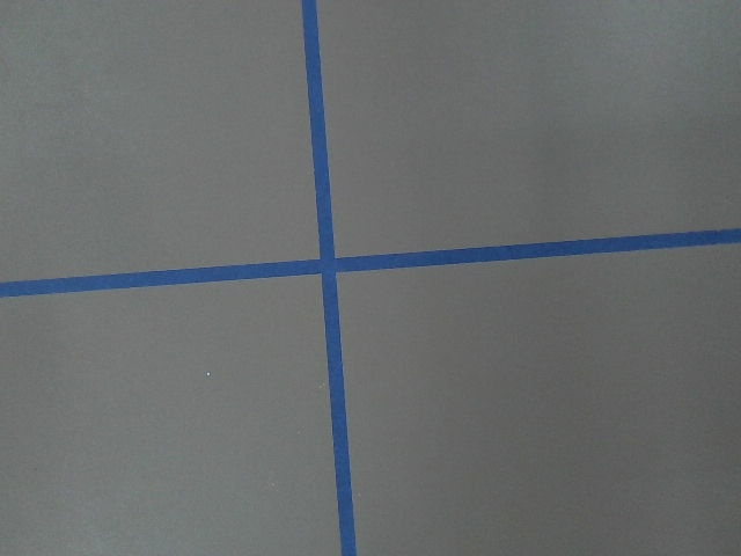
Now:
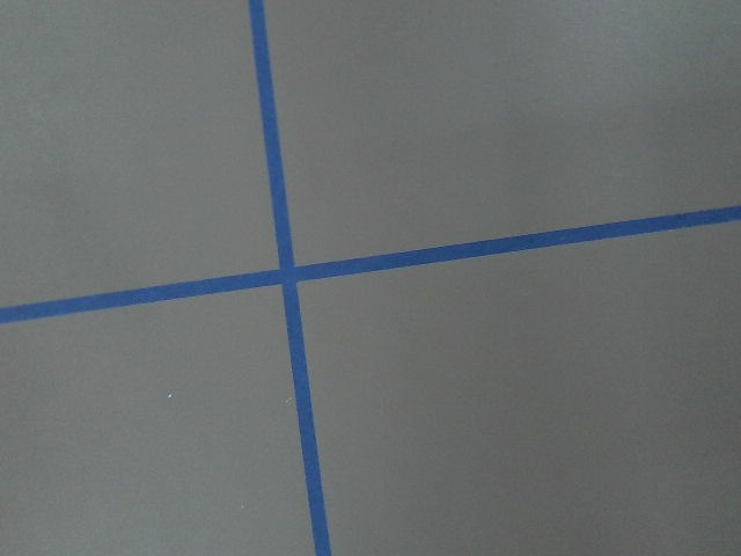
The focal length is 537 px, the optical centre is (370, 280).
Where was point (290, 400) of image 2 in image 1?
[323, 385]
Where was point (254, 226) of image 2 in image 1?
[298, 216]
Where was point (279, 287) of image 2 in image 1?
[319, 277]
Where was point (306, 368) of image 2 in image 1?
[340, 356]
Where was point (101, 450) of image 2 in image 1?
[138, 423]
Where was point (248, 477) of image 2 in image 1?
[278, 457]
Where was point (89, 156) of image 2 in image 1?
[141, 139]
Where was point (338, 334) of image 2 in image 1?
[373, 325]
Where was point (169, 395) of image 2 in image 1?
[207, 374]
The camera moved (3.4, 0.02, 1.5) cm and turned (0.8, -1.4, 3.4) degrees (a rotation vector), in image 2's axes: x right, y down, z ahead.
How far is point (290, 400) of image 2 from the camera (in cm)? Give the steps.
Same point in image 1: (323, 385)
Lens distortion: small
Corrected for the turn = (323, 385) rotated by (-0.8, 1.4, -3.4) degrees = (343, 395)
Shift in x = 343 - 290 = 53 px
Pixels from centre = 343 - 370 = -27 px
Depth = (focal length * move right - pixels from centre * move ahead) / shift = (537 * 3.4 - (-27) * 1.5) / 53 = (1825.8 - (-40.5)) / 53 = 1866.3 / 53 = 35.2 cm
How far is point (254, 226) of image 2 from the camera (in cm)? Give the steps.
Same point in image 1: (298, 216)
Lens distortion: small
Corrected for the turn = (298, 216) rotated by (-0.8, 1.4, -3.4) degrees = (308, 228)
Shift in x = 308 - 254 = 54 px
Pixels from centre = 308 - 370 = -62 px
Depth = (focal length * move right - pixels from centre * move ahead) / shift = (537 * 3.4 - (-62) * 1.5) / 54 = (1825.8 - (-93)) / 54 = 1918.8 / 54 = 35.5 cm
